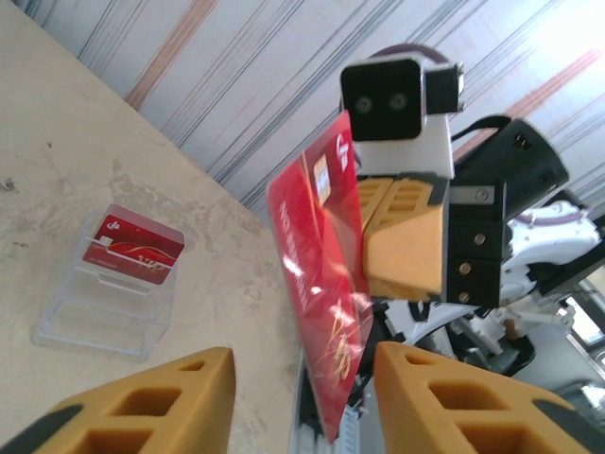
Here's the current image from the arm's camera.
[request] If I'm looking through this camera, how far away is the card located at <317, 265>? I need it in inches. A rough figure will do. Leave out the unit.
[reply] 3
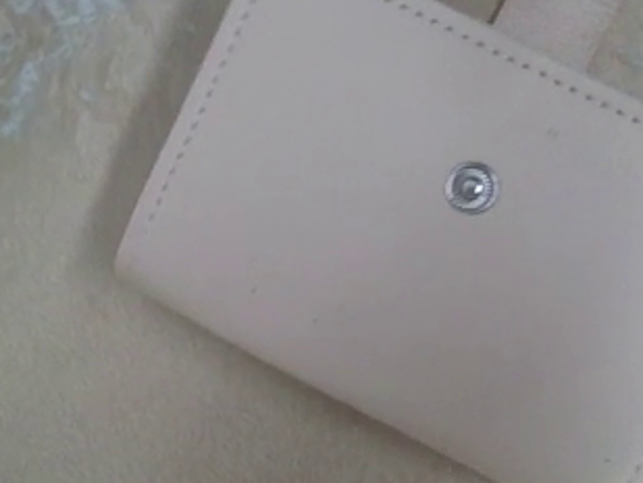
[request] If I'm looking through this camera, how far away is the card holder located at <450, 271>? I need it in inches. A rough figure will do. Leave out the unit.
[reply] 6
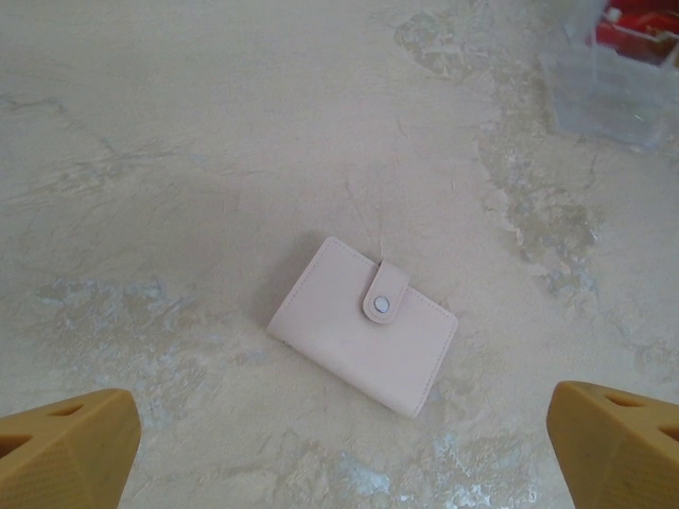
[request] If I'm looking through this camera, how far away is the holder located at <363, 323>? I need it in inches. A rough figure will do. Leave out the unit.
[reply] 10
